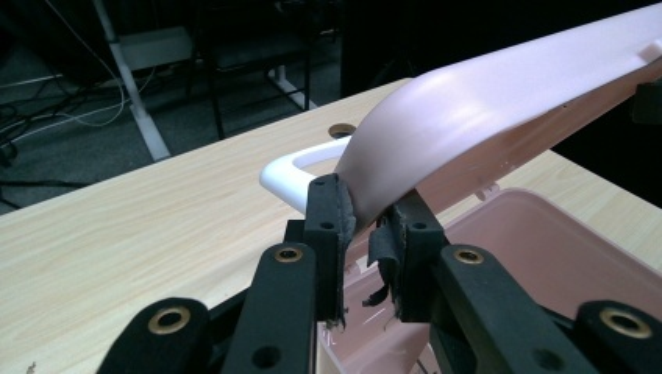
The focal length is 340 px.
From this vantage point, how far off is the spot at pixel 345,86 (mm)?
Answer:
I'd estimate 1559 mm.
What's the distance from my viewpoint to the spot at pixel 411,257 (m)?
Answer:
Around 0.077 m.
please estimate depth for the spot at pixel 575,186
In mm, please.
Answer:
Looks like 472 mm.
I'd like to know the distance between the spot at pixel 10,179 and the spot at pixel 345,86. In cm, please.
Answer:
Straight line: 139.3 cm.
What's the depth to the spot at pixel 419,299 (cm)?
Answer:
Somewhere near 8.0 cm.
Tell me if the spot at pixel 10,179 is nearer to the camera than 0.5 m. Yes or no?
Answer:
no
